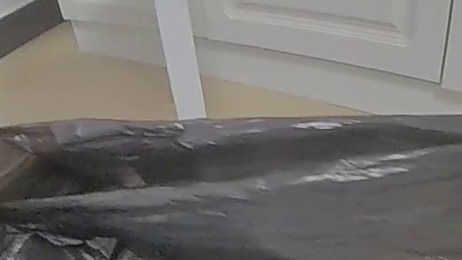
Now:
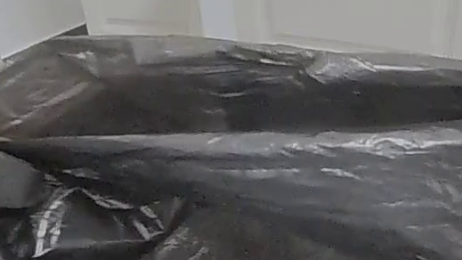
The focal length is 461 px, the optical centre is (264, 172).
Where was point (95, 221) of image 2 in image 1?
[51, 257]
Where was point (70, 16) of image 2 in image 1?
out of view
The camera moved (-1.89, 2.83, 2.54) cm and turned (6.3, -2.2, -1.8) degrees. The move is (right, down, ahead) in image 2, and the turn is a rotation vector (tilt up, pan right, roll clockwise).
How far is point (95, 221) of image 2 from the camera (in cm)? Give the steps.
Match in image 1: (51, 257)
Lens distortion: too large to triangulate
Estimated depth ≈ 11.9 cm
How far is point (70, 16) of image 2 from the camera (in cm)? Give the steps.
Match in image 1: out of view, so can't triangulate
Estimated depth ≈ 111.2 cm
